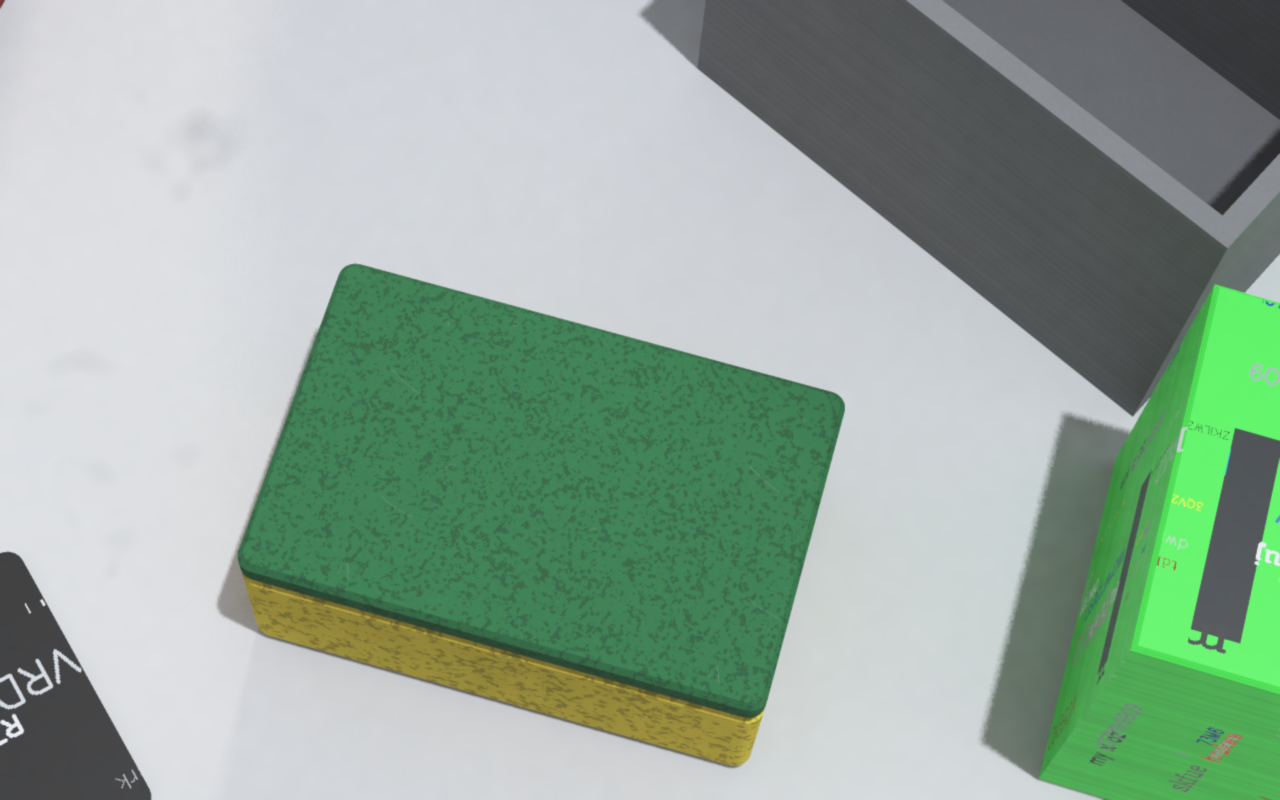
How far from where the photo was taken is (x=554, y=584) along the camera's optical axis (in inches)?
16.28

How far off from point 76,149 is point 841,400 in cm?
15.6

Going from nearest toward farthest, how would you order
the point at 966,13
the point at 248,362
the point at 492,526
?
the point at 492,526 < the point at 248,362 < the point at 966,13

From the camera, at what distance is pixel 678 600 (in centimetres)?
41.3

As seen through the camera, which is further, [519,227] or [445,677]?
[519,227]

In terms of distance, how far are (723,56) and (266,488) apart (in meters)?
0.128

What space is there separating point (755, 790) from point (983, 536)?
0.206 feet

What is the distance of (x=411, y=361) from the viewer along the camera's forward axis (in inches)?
16.85

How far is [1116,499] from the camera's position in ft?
1.461

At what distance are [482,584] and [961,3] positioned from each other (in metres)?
0.163

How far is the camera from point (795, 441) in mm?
425

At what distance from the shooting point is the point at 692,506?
1.378 feet

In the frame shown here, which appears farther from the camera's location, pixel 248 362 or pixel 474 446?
pixel 248 362

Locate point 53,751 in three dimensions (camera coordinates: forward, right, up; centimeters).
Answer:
(43.5, -9.9, -6.0)

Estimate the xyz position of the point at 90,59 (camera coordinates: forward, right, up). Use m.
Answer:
(0.489, -0.105, 0.065)

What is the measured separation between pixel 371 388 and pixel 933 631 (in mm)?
108

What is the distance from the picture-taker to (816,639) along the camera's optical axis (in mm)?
450

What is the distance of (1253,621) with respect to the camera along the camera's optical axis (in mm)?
376

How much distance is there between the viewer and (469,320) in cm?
43.1

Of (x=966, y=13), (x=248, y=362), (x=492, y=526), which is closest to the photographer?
(x=492, y=526)

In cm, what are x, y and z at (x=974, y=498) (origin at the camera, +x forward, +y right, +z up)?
(46.2, 6.0, -1.8)

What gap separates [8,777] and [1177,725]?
0.194 metres
